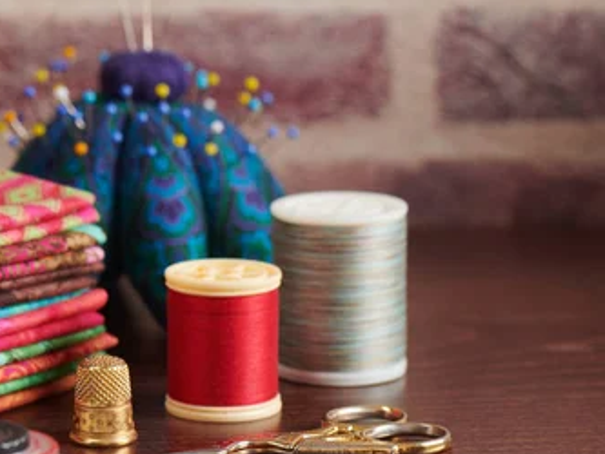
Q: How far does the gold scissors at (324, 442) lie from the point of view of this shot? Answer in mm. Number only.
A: 664
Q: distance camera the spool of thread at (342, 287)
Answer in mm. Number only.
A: 727
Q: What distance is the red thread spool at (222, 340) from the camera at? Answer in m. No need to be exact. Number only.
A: 0.70
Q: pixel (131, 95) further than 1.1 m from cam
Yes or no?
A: No.
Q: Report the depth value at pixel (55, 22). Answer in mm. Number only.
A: 976
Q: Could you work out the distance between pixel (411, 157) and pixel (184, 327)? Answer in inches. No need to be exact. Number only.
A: 12
